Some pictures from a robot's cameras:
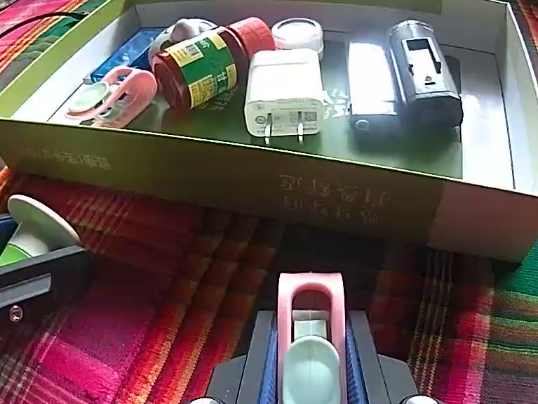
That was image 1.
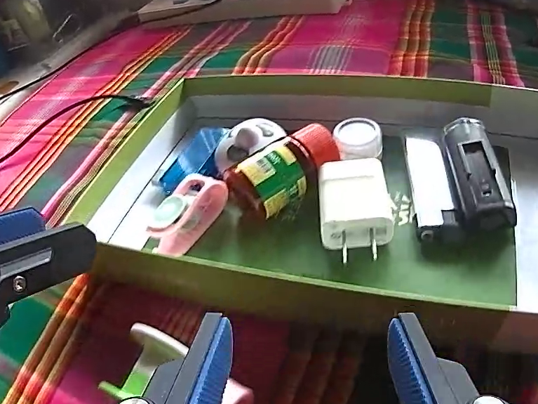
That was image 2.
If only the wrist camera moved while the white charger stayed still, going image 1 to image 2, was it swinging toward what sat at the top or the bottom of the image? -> the top
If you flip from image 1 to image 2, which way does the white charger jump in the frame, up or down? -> down
